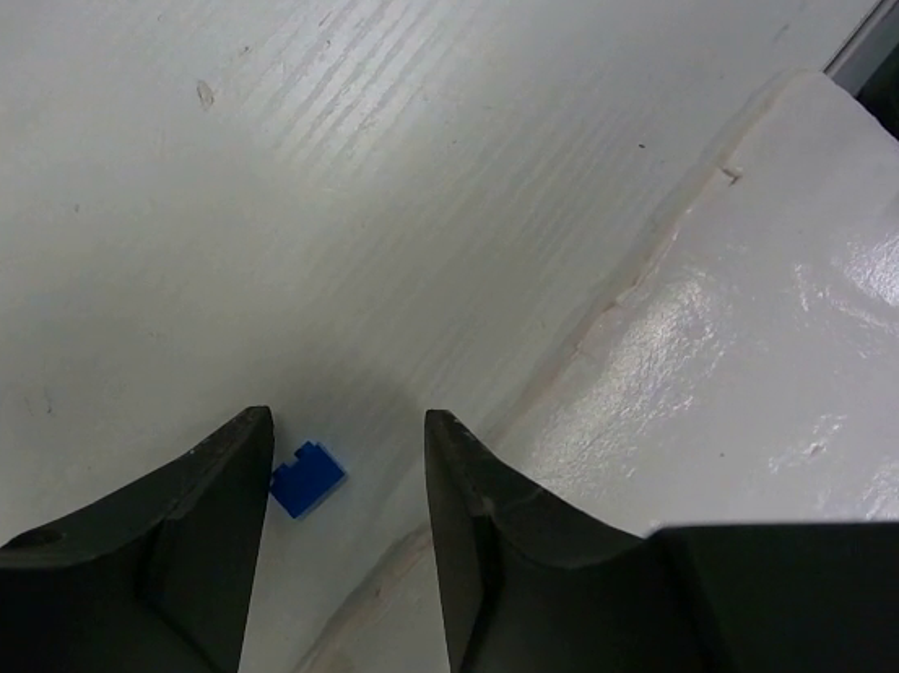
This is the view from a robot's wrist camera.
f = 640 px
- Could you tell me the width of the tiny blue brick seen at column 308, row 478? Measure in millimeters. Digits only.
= 12
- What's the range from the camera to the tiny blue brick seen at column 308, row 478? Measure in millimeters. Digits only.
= 151
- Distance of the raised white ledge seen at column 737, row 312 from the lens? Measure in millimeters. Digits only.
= 159
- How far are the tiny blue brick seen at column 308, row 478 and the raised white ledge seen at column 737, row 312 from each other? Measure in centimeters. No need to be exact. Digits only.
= 11
